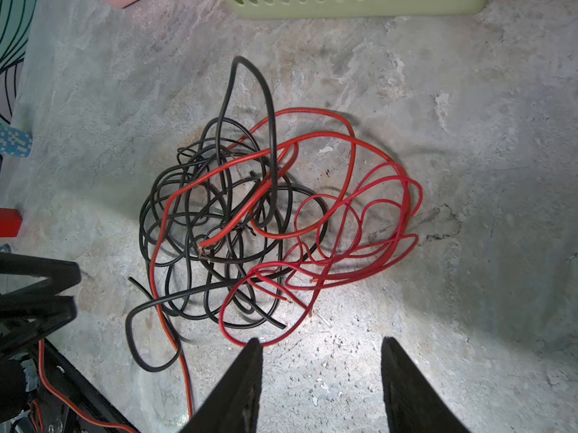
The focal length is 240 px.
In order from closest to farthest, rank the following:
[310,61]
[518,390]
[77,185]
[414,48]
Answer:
1. [518,390]
2. [414,48]
3. [310,61]
4. [77,185]

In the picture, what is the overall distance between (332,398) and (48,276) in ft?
0.65

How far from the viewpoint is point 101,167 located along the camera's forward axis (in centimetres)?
33.0

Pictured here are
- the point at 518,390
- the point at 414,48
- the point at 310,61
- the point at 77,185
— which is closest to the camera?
the point at 518,390

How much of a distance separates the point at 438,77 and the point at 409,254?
10.8 cm

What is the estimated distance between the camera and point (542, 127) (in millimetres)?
116

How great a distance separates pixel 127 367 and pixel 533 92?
0.40 m

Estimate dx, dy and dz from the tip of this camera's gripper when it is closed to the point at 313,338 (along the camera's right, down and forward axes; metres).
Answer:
(0.007, 0.033, 0.082)

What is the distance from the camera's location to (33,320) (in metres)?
0.15

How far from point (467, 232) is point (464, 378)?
0.258 feet

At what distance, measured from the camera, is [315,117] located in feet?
0.61

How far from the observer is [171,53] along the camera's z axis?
279 millimetres

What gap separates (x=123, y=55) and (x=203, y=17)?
0.13m

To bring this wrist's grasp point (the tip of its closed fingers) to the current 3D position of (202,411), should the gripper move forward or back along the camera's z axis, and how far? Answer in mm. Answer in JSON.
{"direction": "back", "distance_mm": 31}

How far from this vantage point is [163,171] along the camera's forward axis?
0.853 feet

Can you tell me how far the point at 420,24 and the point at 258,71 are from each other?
0.13m

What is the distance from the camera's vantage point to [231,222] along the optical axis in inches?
6.94

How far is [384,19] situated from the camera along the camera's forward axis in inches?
6.45

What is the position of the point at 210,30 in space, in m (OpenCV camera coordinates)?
(-0.075, -0.172, 0.251)

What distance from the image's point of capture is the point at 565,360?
0.11m

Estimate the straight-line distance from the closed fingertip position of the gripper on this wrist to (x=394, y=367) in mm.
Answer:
30

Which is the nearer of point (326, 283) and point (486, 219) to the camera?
point (486, 219)

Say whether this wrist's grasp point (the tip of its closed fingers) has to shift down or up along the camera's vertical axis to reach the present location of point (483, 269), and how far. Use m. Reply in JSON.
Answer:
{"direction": "up", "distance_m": 0.021}

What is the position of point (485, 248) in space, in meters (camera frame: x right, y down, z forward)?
(0.113, 0.018, 0.127)

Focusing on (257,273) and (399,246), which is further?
(257,273)

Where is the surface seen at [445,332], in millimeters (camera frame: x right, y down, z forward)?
(93, 65, 135)

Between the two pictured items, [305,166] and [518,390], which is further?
[305,166]
